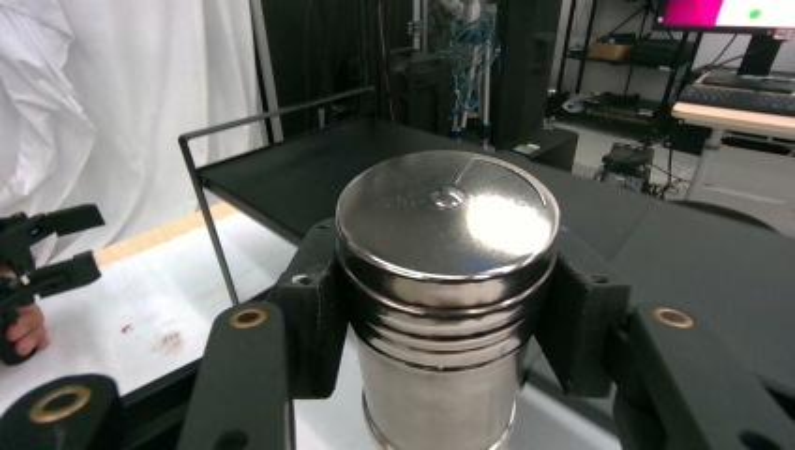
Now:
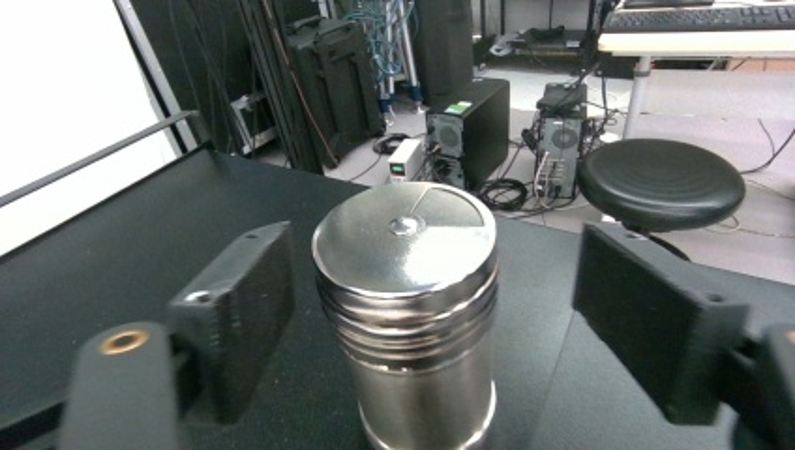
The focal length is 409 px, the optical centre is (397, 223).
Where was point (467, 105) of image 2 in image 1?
[536, 148]
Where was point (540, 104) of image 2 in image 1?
[606, 158]
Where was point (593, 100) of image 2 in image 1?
[658, 165]
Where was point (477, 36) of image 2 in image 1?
[552, 91]
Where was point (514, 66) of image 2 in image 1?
[583, 125]
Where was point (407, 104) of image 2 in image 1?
[474, 140]
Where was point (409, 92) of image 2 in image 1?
[479, 130]
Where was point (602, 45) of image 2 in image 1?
[676, 111]
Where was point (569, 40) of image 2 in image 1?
[642, 108]
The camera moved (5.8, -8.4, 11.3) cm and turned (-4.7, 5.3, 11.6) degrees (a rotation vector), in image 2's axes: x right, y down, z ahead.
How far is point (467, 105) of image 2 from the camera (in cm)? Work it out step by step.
Same point in image 1: (536, 148)
Lens distortion: small
With the camera's turn undone = (536, 148) rotated by (4.7, -5.3, -11.6) degrees = (477, 92)
Parallax in y = 92 - 105 = -13 px
Pixels from centre = 92 - 223 = -131 px
Depth = (focal length * move down - pixels from centre * move ahead) / parallax = (409 * (-8.4) - (-131) * 11.3) / (-13) = (-3435.6 - (-1480.3)) / (-13) = -1955.3 / (-13) = 150.4 cm
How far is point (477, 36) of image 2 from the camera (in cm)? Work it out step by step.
Same point in image 1: (552, 91)
Lens distortion: small
With the camera's turn undone = (552, 91) rotated by (4.7, -5.3, -11.6) degrees = (482, 32)
Parallax in x = 482 - 477 = 5 px, too small to triangulate
Depth by eye ≈ 290.8 cm
